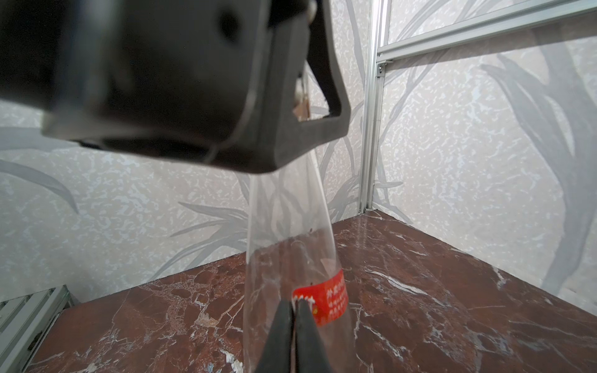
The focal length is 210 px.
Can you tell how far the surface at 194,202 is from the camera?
45.5 centimetres
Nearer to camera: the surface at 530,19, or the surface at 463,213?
the surface at 530,19
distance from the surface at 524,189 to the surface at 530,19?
24.3 centimetres
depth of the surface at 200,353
26.9 centimetres
